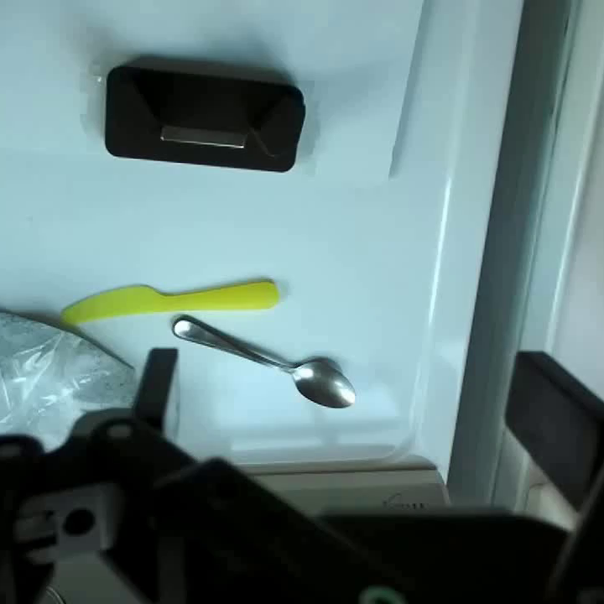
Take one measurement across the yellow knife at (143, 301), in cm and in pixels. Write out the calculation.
Physical span: about 16.9 cm
Endpoints: (65, 308), (278, 291)
Apparent span = sqrt((278 - 65)^2 + (308 - 291)^2) = 214 px
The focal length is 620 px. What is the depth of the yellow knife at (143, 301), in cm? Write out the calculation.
Distance = focal length * physical span / apparent span = 620 * 16.9 / 214 = 49.0 cm
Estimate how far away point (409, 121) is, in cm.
45.5
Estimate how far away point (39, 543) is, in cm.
10.9
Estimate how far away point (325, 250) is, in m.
0.49
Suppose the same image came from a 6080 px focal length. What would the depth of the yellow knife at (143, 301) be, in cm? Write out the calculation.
Distance = focal length * physical span / apparent span = 6080 * 16.9 / 214 = 480.1 cm
